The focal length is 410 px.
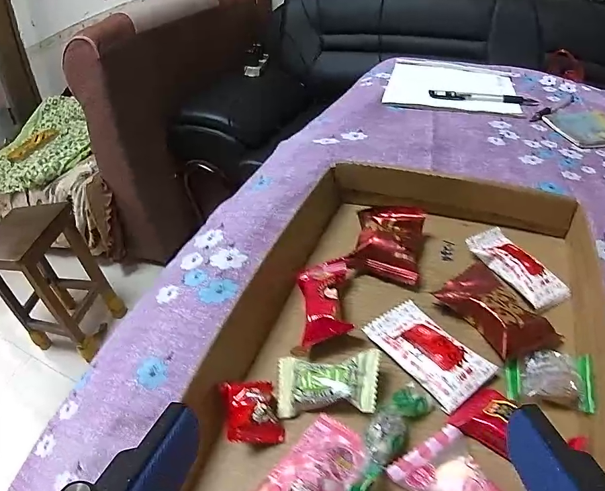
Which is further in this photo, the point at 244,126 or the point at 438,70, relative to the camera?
the point at 244,126

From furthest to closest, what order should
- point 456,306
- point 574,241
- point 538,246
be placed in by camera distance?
1. point 538,246
2. point 574,241
3. point 456,306

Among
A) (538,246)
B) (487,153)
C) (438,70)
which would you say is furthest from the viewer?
(438,70)

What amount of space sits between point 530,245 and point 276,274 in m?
0.192

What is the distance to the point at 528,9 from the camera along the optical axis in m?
1.115

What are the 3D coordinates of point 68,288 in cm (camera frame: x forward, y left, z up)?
(138.4, 89.8, -13.8)

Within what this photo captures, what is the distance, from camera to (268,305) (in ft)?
0.848

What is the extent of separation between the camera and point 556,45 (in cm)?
110.4

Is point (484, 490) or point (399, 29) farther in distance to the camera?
point (399, 29)

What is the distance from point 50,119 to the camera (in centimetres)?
202.4

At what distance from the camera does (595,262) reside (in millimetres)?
215

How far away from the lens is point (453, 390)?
19.2 centimetres

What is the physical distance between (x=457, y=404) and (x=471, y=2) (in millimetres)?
1470

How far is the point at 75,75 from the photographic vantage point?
3.457ft

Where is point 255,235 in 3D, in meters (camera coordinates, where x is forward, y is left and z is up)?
(0.325, 0.037, 0.008)

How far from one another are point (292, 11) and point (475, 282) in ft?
5.076

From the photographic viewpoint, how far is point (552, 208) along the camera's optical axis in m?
0.274

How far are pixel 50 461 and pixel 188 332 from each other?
0.129m

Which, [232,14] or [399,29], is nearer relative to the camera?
[399,29]

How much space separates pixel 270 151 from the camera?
1253mm

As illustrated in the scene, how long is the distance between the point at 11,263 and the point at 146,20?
2.686 ft

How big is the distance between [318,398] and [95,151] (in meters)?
1.319

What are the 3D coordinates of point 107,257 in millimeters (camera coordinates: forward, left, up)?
(1592, 818, -34)
